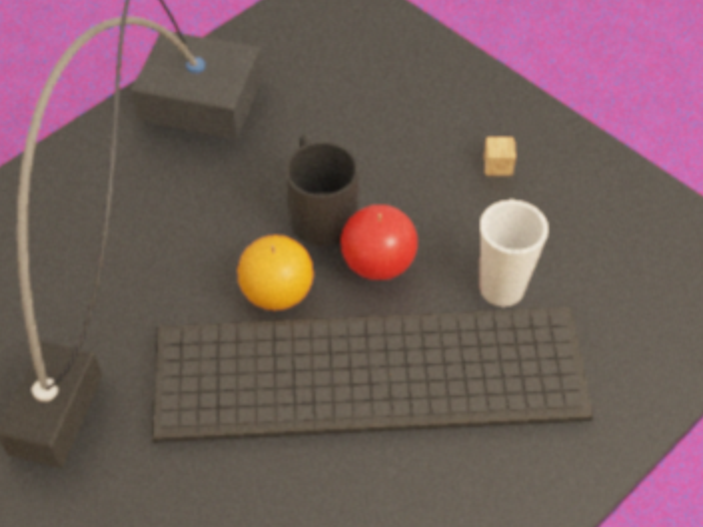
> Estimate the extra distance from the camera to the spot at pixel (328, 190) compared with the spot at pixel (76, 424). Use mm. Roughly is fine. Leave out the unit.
183
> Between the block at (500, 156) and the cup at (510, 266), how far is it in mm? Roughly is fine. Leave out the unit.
198
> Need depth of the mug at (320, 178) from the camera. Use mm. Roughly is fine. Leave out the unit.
1254
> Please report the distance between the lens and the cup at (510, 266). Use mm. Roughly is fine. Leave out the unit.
1116
